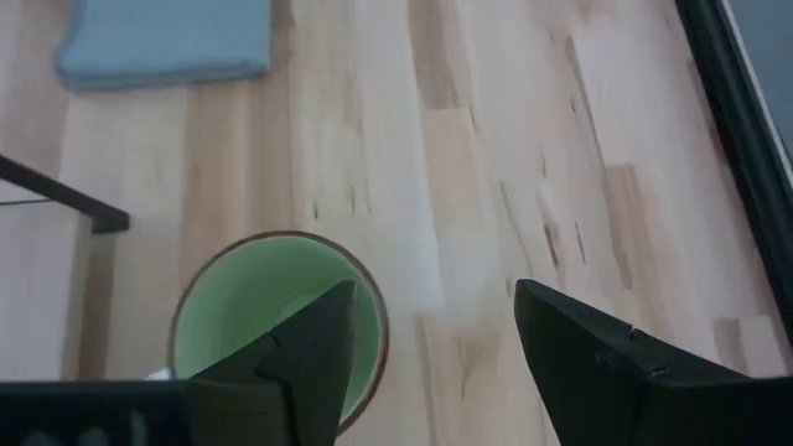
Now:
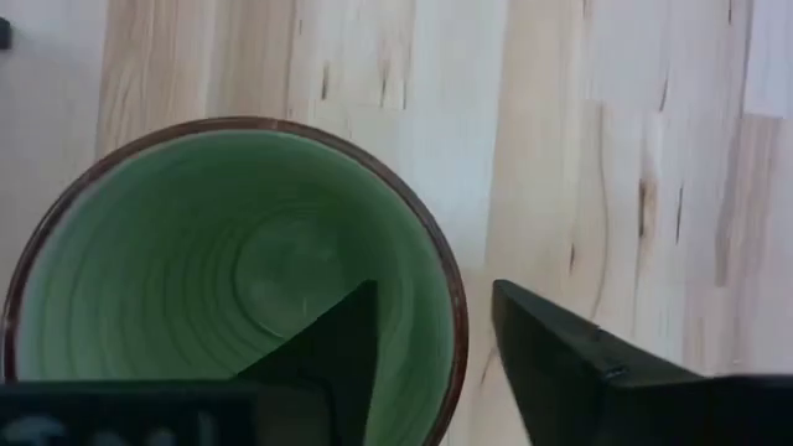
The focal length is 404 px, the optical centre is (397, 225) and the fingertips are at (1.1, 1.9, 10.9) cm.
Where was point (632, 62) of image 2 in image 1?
[516, 151]
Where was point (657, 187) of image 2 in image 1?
[558, 228]
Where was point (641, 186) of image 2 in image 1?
[546, 229]
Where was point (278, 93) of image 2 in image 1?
[287, 219]
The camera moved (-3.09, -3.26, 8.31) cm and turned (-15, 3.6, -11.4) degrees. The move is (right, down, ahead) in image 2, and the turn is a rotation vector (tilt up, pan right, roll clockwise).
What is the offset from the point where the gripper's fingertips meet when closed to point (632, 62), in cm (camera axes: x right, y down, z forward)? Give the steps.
Match in image 1: (516, 151)
Lens distortion: small
Corrected for the turn = (516, 151) rotated by (15, -3.6, 11.4) degrees = (521, 62)
Parallax in x = 521 - 632 = -111 px
Pixels from centre = 521 - 397 = 124 px
Depth = (focal length * move right - pixels from centre * move ahead) / parallax = (404 * (-3.09) - 124 * 8.31) / (-111) = (-1248.36 - 1030.44) / (-111) = -2278.8 / (-111) = 20.5 cm
Right of the camera ~ 12.1 cm
Down from the camera ~ -8.4 cm
From the fingertips = (right, down, depth) - fingertips = (12.1, -8.4, 20.5) - (1.1, 1.9, 10.9) = (11.0, -10.3, 9.6) cm
Between the fingers? no
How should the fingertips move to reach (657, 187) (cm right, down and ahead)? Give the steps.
Match in image 1: (558, 228)
Lens distortion: small
Corrected for the turn = (558, 228) rotated by (15, -3.6, 11.4) degrees = (539, 152)
Parallax in x = 539 - 657 = -118 px
Pixels from centre = 539 - 397 = 142 px
Depth = (focal length * move right - pixels from centre * move ahead) / parallax = (404 * (-3.09) - 142 * 8.31) / (-118) = (-1248.36 - 1180.02) / (-118) = -2428.38 / (-118) = 20.6 cm
Right of the camera = (x - centre x) * depth / focal length = (657 - 397) * 20.6 / 404 = 13.3 cm
Down from the camera = (y - centre y) * depth / focal length = (187 - 225) * 20.6 / 404 = -1.9 cm
From the fingertips = (right, down, depth) - fingertips = (13.3, -1.9, 20.6) - (1.1, 1.9, 10.9) = (12.2, -3.8, 9.7) cm
Between the fingers? no
